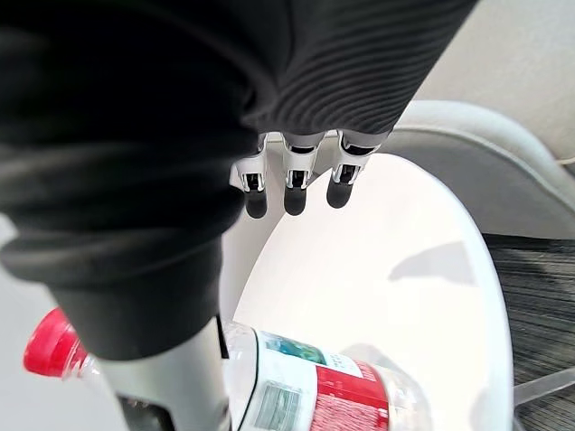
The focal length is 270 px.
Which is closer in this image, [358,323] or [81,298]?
[81,298]

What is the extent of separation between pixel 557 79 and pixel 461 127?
0.14 m

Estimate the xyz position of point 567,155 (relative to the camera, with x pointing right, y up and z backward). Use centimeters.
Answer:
(35.3, 7.5, -35.4)

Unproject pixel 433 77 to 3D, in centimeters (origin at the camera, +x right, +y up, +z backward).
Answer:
(27.8, 26.4, -54.2)

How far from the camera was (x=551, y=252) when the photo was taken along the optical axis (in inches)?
24.39

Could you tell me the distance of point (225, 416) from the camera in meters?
0.08

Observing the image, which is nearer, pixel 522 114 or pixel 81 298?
pixel 81 298

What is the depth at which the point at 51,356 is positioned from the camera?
14.1 cm

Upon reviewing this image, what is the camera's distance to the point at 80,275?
0.04 meters

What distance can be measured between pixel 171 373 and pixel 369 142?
9.8 cm

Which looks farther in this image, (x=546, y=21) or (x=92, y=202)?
(x=546, y=21)

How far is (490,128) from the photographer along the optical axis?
0.35 m

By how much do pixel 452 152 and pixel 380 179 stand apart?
0.12 m

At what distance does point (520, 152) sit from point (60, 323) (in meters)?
0.49

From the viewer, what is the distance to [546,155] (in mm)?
361

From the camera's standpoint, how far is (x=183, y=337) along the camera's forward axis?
0.190 feet

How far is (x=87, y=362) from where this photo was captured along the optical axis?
5.60 inches

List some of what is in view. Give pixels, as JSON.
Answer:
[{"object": "bottle", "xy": [315, 388]}, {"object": "tabletop", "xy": [404, 269]}]
